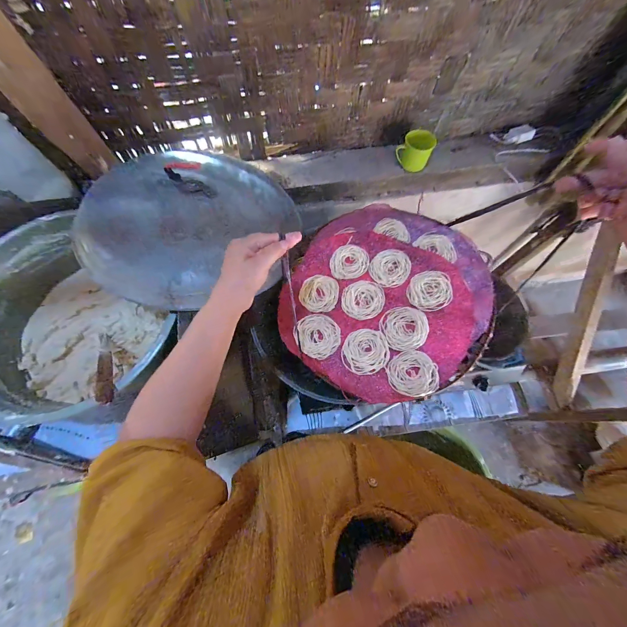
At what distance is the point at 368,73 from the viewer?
0.608m

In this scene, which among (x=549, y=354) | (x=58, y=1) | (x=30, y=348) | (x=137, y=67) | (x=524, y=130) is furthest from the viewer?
(x=549, y=354)

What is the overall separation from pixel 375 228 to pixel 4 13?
0.678 metres

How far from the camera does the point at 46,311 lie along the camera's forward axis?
62.9 cm

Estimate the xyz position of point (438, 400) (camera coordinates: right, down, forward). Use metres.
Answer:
(0.404, 0.280, 0.896)

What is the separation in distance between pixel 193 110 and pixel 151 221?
1.080 ft

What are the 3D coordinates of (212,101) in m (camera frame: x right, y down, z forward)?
(-0.224, -0.469, 0.612)

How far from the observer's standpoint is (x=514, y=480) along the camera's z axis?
1.217 meters

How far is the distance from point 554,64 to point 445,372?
31.37 inches

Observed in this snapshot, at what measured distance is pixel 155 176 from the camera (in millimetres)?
538

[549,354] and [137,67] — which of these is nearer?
[137,67]

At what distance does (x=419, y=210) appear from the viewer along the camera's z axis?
2.782 ft

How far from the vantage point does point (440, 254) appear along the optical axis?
538 millimetres

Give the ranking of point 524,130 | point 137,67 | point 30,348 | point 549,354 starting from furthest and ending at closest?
point 549,354, point 524,130, point 30,348, point 137,67

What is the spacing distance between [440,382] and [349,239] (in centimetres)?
31.1

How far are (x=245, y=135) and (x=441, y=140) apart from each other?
534 mm

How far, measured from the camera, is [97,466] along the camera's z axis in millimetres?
255

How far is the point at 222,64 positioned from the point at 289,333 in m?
0.553

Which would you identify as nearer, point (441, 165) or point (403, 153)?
point (403, 153)

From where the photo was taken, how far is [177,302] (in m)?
0.479

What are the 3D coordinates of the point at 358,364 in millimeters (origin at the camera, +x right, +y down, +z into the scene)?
(78, 88, 481)

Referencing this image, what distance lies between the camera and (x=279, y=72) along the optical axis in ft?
1.910

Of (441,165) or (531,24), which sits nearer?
(531,24)
